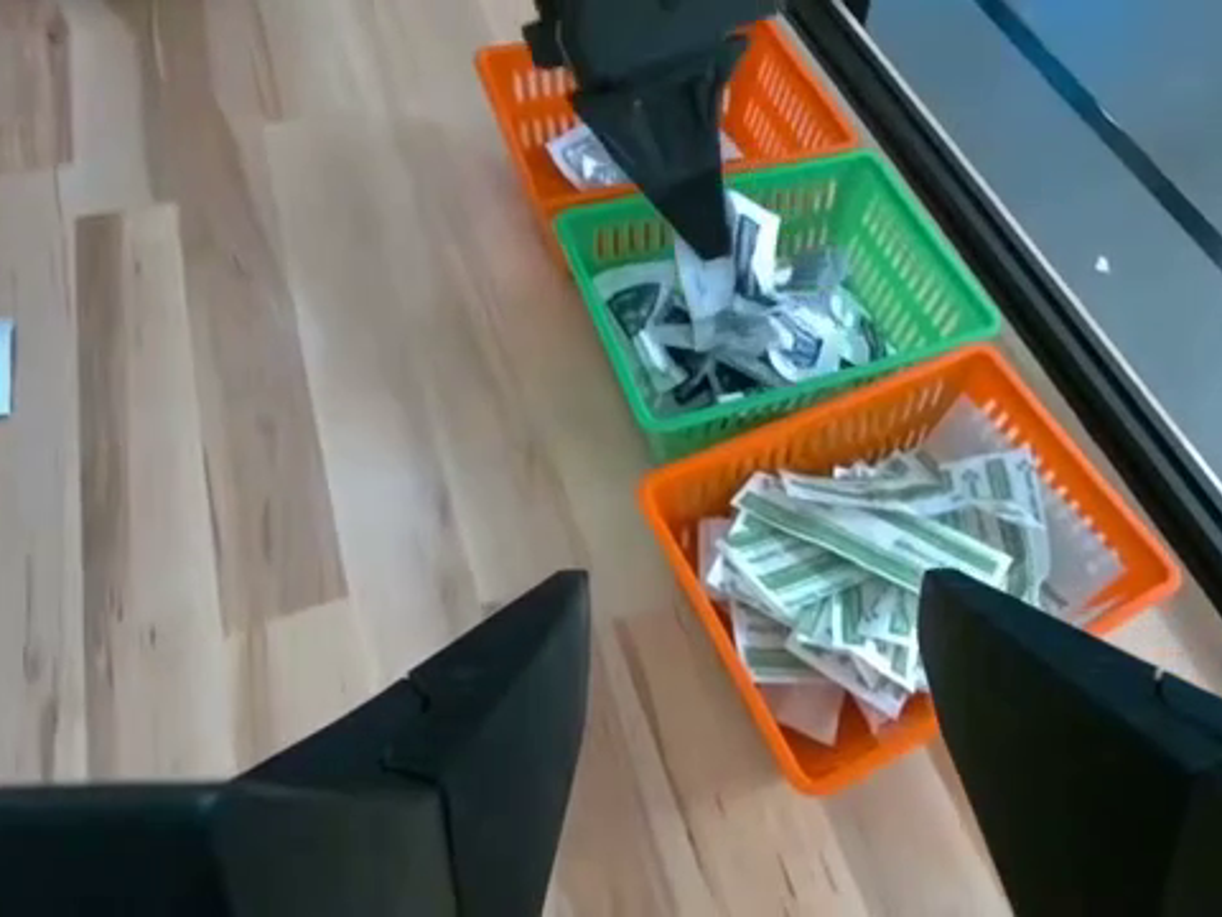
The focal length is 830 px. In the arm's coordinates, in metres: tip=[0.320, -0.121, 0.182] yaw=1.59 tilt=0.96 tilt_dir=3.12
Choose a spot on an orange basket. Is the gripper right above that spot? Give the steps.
Orange basket: pixel (874, 421)
Where the gripper would land: (690, 843)
Gap right in the picture ≈ 0.067 m
Gap up in the picture ≈ 0.141 m
Picture right, in the arm's axes = (cos(yaw), sin(yaw)) = (cos(1.59), sin(1.59)) = (-0.019, 1.000)
Picture up, in the arm's axes = (-sin(yaw), cos(yaw)) = (-1.000, -0.019)
Move = gap right × picture right + gap up × picture up = 0.067 × (-0.019, 1.000) + 0.141 × (-1.000, -0.019) = (-0.142, 0.064) m
New position = tip + move = (0.320, -0.121) + (-0.142, 0.064) = (0.178, -0.057) m
Length of the move = √((-0.142)² + 0.064²) = 0.156 m
Lined up (within 0.02 m)? 0.156 ≥ 0.02, so no
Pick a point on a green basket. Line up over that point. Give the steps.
Green basket: pixel (841, 199)
Where the gripper would land: (690, 843)
Gap right in the picture ≈ 0.067 m
Gap up in the picture ≈ 0.268 m
Picture right, in the arm's axes = (cos(yaw), sin(yaw)) = (cos(1.59), sin(1.59)) = (-0.019, 1.000)
Picture up, in the arm's axes = (-sin(yaw), cos(yaw)) = (-1.000, -0.019)
Move = gap right × picture right + gap up × picture up = 0.067 × (-0.019, 1.000) + 0.268 × (-1.000, -0.019) = (-0.269, 0.062) m
New position = tip + move = (0.320, -0.121) + (-0.269, 0.062) = (0.051, -0.059) m
Length of the move = √((-0.269)² + 0.062²) = 0.276 m
Lined up before moving (within 0.02 m)? 0.276 ≥ 0.02, so no
